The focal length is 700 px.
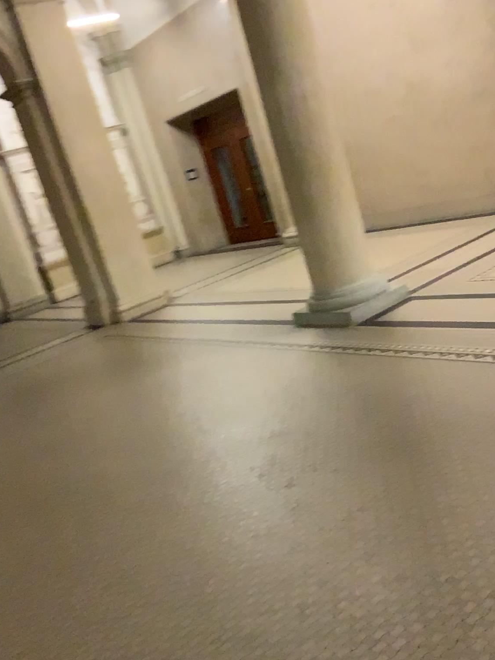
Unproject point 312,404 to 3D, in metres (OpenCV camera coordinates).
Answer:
(0.38, 0.44, 4.09)

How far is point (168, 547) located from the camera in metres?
2.92

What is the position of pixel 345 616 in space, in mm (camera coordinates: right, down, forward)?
(307, 902, 2174)

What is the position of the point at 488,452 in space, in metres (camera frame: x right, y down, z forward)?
(1.01, 0.52, 2.90)

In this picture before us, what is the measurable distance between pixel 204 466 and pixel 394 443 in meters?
1.01

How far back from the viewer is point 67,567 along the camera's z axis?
3.00 m

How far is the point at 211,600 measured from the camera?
2466mm

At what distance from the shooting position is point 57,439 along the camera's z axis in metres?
4.79

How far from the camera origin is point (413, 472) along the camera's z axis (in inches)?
116

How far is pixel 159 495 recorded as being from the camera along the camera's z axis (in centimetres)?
346

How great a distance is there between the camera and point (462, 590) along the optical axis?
213cm

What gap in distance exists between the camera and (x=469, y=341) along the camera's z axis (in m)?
4.27

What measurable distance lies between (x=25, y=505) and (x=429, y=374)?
7.80 ft

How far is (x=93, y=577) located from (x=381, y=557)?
3.95 ft

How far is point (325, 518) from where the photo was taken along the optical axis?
279cm
